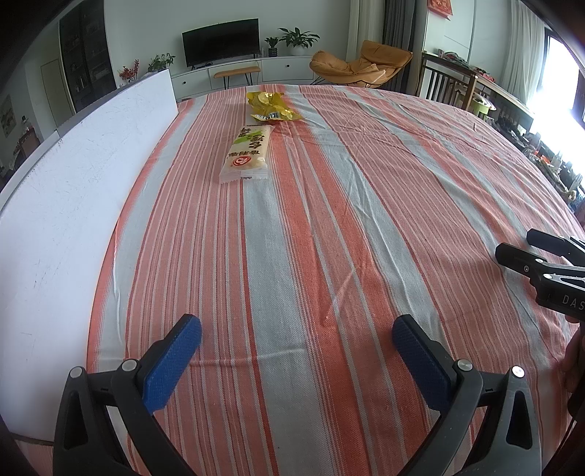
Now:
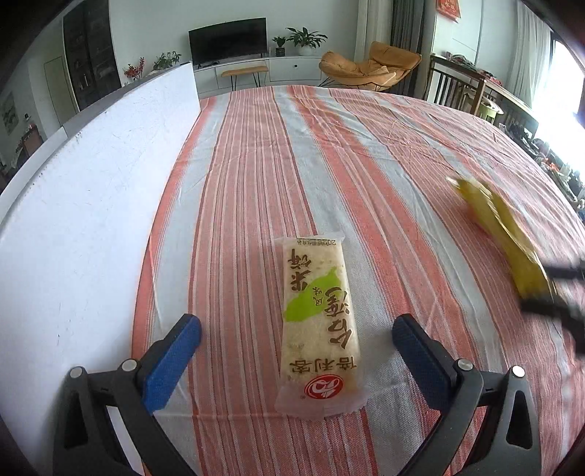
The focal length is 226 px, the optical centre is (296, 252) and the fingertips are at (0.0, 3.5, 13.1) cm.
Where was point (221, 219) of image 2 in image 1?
[170, 204]
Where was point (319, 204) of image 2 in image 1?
[252, 187]
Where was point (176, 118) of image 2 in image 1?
[149, 121]
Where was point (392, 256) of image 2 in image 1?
[311, 228]
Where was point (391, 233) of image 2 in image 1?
[315, 208]
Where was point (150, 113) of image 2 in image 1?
[122, 119]
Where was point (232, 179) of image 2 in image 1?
[187, 172]
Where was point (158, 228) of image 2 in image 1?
[124, 214]
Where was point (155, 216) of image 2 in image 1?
[123, 205]
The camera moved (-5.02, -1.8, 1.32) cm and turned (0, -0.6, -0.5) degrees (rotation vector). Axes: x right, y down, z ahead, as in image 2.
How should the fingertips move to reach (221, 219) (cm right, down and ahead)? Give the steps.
Same point in image 1: (170, 204)
Lens distortion: too large to triangulate
Estimated depth ≈ 15.6 cm
Right of the camera ≈ -5.4 cm
Down from the camera ≈ -2.4 cm
From the fingertips = (right, down, depth) − fingertips = (-5.4, -2.4, 15.6) − (0.0, 3.5, 13.1) = (-5.4, -5.9, 2.5) cm
Between the fingers? no
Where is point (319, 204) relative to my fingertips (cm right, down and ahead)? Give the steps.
Same point in image 1: (252, 187)
Lens distortion: small
Corrected for the turn = (252, 187) rotated by (0, 0.6, 0.5) degrees = (255, 187)
Disparity in x = 255 − 319 = -64 px
Pixels from centre = 255 − 296 = -41 px
Depth = (focal length × move right − pixels from centre × move ahead) / disparity = (226 × (-5.02) − (-41) × 1.32) / (-64) = (-1134.52 − (-54.12)) / (-64) = -1080.4 / (-64) = 16.9 cm
Right of the camera = (x − centre x) × depth / focal length = (319 − 296) × 16.9 / 226 = 1.7 cm
Down from the camera = (y − centre y) × depth / focal length = (204 − 252) × 16.9 / 226 = -3.6 cm
From the fingertips = (right, down, depth) − fingertips = (1.7, -3.6, 16.9) − (0.0, 3.5, 13.1) = (1.7, -7.1, 3.8) cm
Between the fingers? no
